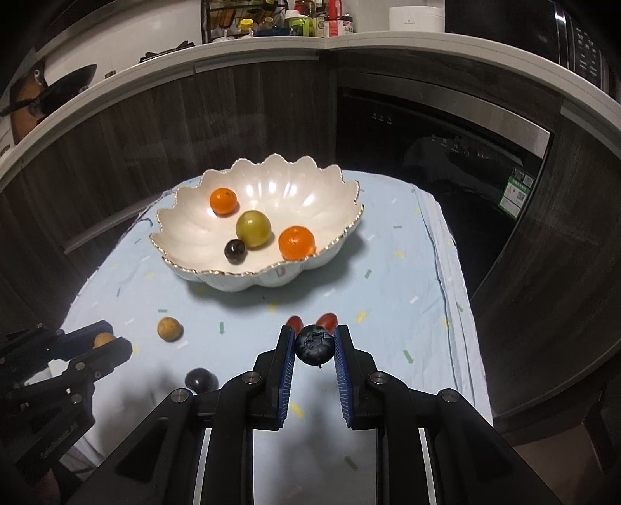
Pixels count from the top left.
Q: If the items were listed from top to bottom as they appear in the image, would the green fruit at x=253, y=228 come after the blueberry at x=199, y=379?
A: no
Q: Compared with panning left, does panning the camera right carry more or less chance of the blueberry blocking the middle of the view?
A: less
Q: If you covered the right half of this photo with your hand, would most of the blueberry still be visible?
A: yes
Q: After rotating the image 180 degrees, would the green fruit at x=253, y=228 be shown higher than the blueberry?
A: no
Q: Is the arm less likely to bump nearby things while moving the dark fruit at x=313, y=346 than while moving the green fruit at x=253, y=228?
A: yes
